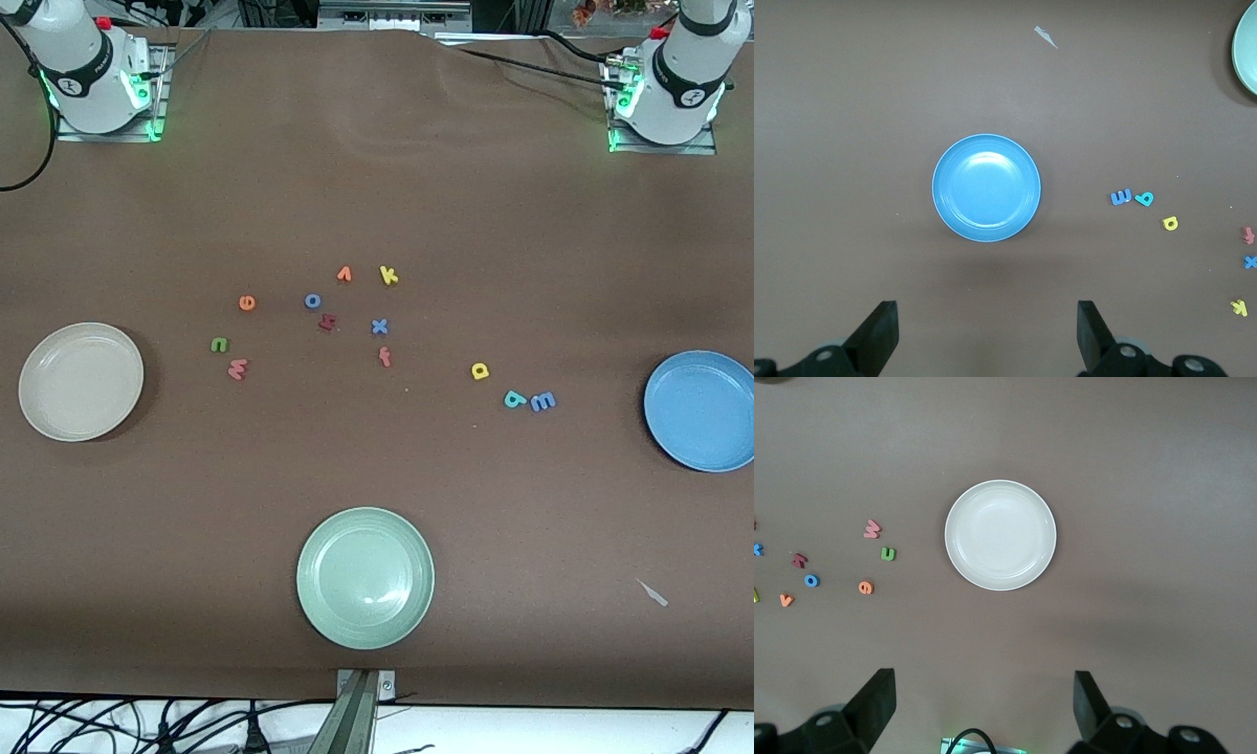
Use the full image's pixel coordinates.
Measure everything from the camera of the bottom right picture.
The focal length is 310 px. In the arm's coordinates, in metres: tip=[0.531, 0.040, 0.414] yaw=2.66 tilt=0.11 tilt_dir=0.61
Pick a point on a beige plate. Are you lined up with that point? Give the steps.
Beige plate: at (1000, 534)
Spot straight below the gripper: (1010, 552)
Offset right in the picture: about -0.018 m
Offset up in the picture: about 0.032 m
Picture right, in the arm's axes = (cos(yaw), sin(yaw)) = (cos(2.66), sin(2.66)) = (-0.886, 0.463)
Picture up, in the arm's axes = (-sin(yaw), cos(yaw)) = (-0.463, -0.886)
Move = offset right * picture right + offset up * picture up = -0.018 * (-0.886, 0.463) + 0.032 * (-0.463, -0.886) = (0.001, -0.037) m
New position = tip + move = (0.531, 0.040) + (0.001, -0.037) = (0.532, 0.003) m
Distance to move = sqrt(0.001^2 + (-0.037)^2) = 0.037 m
Lined up (within 0.02 m)? 0.037 >= 0.02, so no
